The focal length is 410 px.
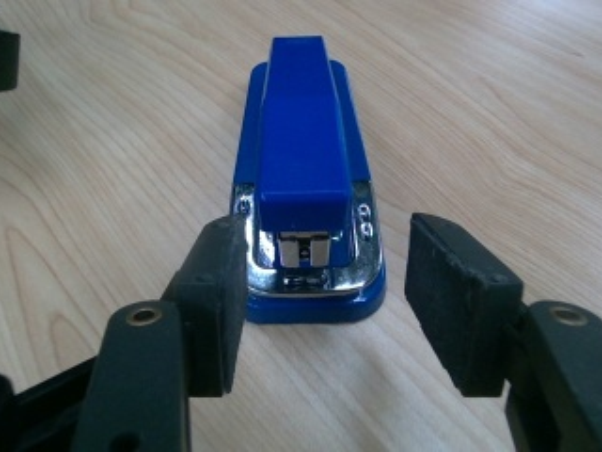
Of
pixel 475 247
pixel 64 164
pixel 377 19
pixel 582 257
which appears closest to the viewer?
pixel 475 247

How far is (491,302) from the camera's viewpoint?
7.1 cm

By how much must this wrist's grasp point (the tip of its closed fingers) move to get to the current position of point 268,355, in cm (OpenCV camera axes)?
(-1.9, 3.7, 2.5)

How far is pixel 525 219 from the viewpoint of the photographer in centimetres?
16.6

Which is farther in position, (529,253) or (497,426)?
(529,253)

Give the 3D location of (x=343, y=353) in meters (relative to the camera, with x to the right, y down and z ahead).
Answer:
(0.014, 0.042, 0.137)

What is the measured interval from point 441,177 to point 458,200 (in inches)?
0.52

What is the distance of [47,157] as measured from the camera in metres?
0.19

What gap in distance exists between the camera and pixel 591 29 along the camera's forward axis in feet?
0.78

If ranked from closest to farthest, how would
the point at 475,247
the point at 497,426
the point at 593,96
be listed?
the point at 475,247, the point at 497,426, the point at 593,96

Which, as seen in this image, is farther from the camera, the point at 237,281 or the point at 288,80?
the point at 288,80

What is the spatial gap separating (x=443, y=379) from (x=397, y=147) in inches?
4.03

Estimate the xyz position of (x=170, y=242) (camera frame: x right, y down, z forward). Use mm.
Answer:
(-52, 6, 162)

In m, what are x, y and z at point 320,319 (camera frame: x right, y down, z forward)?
(0.007, 0.032, 0.140)

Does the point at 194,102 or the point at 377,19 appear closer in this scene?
the point at 194,102

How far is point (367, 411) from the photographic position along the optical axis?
127 mm

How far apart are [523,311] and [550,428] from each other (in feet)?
0.06

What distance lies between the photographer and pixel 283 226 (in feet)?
0.32

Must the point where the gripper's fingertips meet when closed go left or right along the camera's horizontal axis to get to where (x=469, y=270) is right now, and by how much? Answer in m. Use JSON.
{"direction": "right", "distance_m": 0.023}

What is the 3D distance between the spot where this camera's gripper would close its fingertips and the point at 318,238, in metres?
0.004

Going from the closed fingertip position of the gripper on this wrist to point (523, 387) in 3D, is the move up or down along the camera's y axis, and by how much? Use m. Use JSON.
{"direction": "down", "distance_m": 0.021}

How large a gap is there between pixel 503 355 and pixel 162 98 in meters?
0.19

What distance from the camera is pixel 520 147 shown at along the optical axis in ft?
0.61

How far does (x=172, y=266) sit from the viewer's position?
0.16 metres

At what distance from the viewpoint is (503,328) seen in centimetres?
7.3

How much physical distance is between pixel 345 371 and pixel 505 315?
0.07 meters
